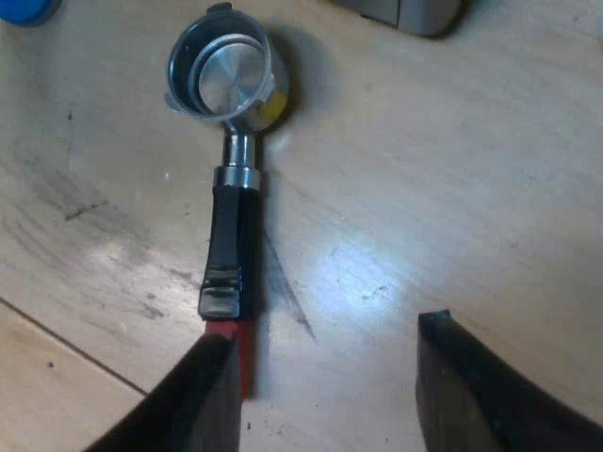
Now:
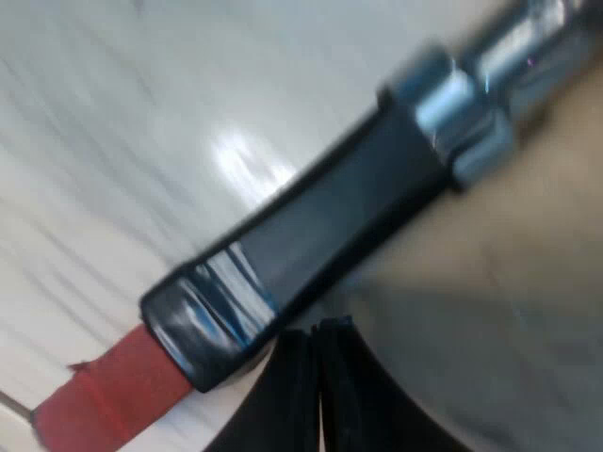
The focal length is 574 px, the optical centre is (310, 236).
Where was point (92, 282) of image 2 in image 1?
[34, 224]
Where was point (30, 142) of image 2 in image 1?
[17, 165]
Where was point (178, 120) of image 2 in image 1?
[78, 155]
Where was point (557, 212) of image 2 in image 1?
[205, 186]
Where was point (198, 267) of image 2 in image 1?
moved
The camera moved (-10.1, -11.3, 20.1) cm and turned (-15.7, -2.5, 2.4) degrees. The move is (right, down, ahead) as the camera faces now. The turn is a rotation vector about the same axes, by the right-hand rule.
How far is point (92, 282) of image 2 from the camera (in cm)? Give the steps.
Same point in image 1: (34, 224)
Lens distortion: small
With the camera's turn undone = (34, 224) rotated by (15.7, 2.5, -2.4) degrees = (50, 75)
Parallax in y = 75 − 282 = -207 px
Pixels from centre = 75 − 236 = -161 px
Depth = (focal length × move down − pixels from centre × move ahead) ÷ parallax = (574 × (-11.3) − (-161) × 20.1) ÷ (-207) = (-6486.2 − (-3236.1)) ÷ (-207) = -3250.1 ÷ (-207) = 15.7 cm
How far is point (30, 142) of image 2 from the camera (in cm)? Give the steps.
Same point in image 1: (17, 165)
Lens distortion: small
With the camera's turn undone = (17, 165) rotated by (15.7, 2.5, -2.4) degrees = (22, 12)
Parallax in y = 12 − 142 = -130 px
Pixels from centre = 12 − 236 = -224 px
Depth = (focal length × move down − pixels from centre × move ahead) ÷ parallax = (574 × (-11.3) − (-224) × 20.1) ÷ (-130) = (-6486.2 − (-4502.4)) ÷ (-130) = -1983.8 ÷ (-130) = 15.3 cm
